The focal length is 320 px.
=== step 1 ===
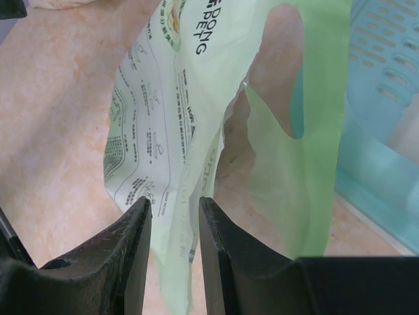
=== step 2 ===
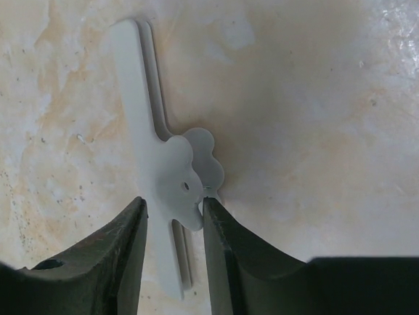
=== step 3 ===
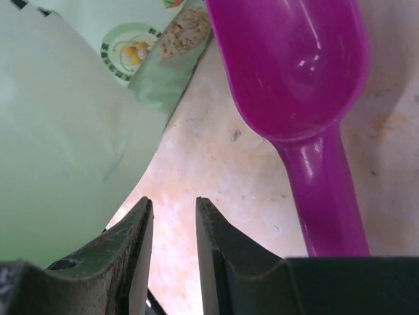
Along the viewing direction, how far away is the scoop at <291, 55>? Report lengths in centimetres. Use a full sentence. From the lens, the scoop at <291, 55> is about 15 cm away.
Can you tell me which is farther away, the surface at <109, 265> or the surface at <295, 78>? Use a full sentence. Comparing how far the surface at <109, 265> and the surface at <295, 78> are from the camera, the farther is the surface at <295, 78>.
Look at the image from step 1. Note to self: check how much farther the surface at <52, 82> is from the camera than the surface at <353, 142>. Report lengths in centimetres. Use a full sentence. From the viewpoint, the surface at <52, 82> is farther than the surface at <353, 142> by approximately 28 cm.
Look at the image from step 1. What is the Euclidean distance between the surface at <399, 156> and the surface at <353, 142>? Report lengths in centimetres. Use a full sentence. As the crow flies, the surface at <399, 156> to the surface at <353, 142> is 3 cm.
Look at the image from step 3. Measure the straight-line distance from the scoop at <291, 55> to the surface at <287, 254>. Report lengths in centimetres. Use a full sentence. The surface at <287, 254> lies at a distance from the scoop at <291, 55> of about 11 cm.
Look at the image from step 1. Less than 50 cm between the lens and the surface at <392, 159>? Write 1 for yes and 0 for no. 1
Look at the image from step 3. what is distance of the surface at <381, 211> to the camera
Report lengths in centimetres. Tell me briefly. The surface at <381, 211> sits 15 cm from the camera.
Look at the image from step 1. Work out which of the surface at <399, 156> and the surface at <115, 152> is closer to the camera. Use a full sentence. Between the surface at <399, 156> and the surface at <115, 152>, the one that comes first in depth is the surface at <399, 156>.
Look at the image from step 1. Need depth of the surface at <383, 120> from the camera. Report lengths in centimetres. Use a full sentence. Measured from the camera, the surface at <383, 120> is 24 cm away.
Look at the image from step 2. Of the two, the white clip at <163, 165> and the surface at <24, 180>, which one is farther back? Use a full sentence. Of the white clip at <163, 165> and the surface at <24, 180>, the more distant from the viewpoint is the surface at <24, 180>.
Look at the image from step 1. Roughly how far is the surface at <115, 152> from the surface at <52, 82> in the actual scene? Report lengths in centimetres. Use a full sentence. The surface at <115, 152> and the surface at <52, 82> sit about 27 cm from each other.
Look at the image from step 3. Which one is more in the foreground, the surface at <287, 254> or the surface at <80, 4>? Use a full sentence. Comparing how far the surface at <287, 254> and the surface at <80, 4> are from the camera, the nearer is the surface at <80, 4>.
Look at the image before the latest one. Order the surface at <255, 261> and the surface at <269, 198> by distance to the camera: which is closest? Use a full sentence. Of the two, the surface at <255, 261> and the surface at <269, 198>, the one nearest the camera is the surface at <255, 261>.
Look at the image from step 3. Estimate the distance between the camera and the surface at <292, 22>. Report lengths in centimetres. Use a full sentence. The surface at <292, 22> appears at a camera distance of 14 cm.
